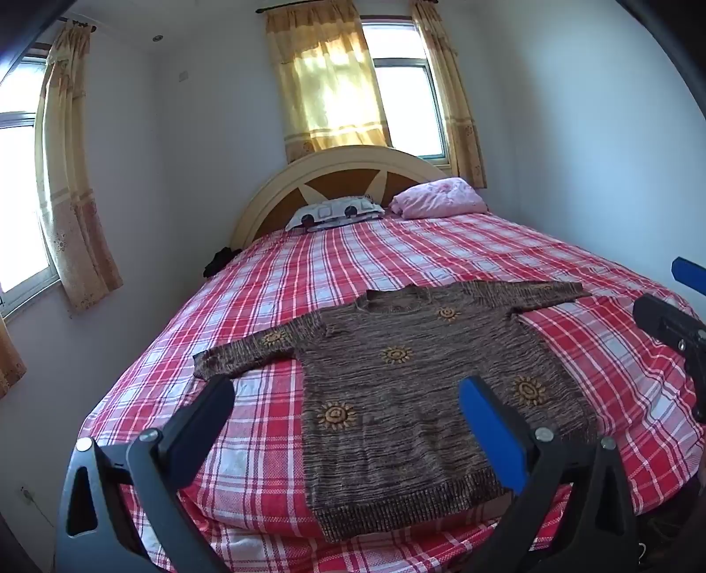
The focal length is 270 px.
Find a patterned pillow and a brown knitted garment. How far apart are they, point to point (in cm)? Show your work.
Patterned pillow: pixel (342, 211), depth ~ 158.4 cm
Brown knitted garment: pixel (393, 456), depth ~ 26.9 cm
Gap in the image plane ~ 71.9 cm
Depth gap = 158.4 - 26.9 = 131.5 cm
Total distance = sqrt(gap in the image plane**2 + depth gap**2) = sqrt(71.9**2 + 131.5**2) = 149.9 cm
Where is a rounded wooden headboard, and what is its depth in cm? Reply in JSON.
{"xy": [351, 169], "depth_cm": 175.2}
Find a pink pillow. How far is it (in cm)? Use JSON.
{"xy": [445, 198], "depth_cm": 146.7}
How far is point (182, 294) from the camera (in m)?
1.828
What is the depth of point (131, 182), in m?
1.268
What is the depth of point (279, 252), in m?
1.297
